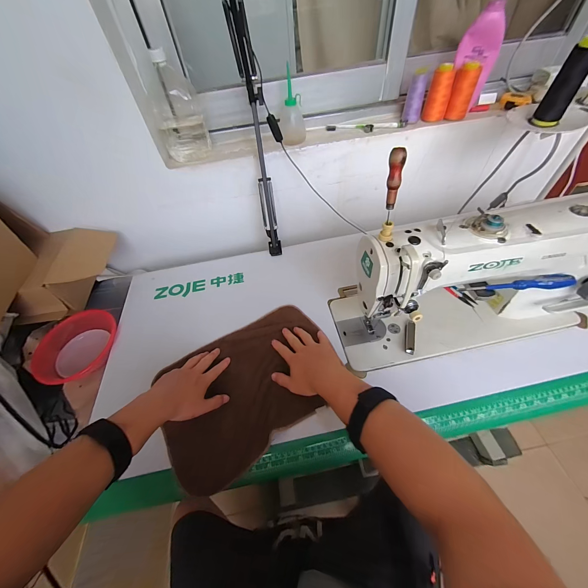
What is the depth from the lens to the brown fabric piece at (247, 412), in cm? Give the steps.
Opposite edges: (175, 475), (324, 401)
True size across the line of sight ≈ 31.0 cm
Size in pixels = √((324 − 175)² + (475 − 401)²) = 166 px
Focal length ≈ 260 px
Distance = focal length × true size ÷ size in pixels = 260 × 31.0 ÷ 166 = 48.6 cm
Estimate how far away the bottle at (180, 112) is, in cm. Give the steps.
Opposite edges: (159, 48), (193, 162)
True size across the line of sight ≈ 26.9 cm
Size in pixels = √((193 − 159)² + (162 − 48)²) = 119 px
Distance = focal length × true size ÷ size in pixels = 260 × 26.9 ÷ 119 = 58.8 cm
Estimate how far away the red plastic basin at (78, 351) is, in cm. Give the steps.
Opposite edges: (28, 370), (117, 325)
True size across the line of sight ≈ 22.1 cm
Size in pixels = √((117 − 28)² + (370 − 325)²) = 100 px
Distance = focal length × true size ÷ size in pixels = 260 × 22.1 ÷ 100 = 57.5 cm
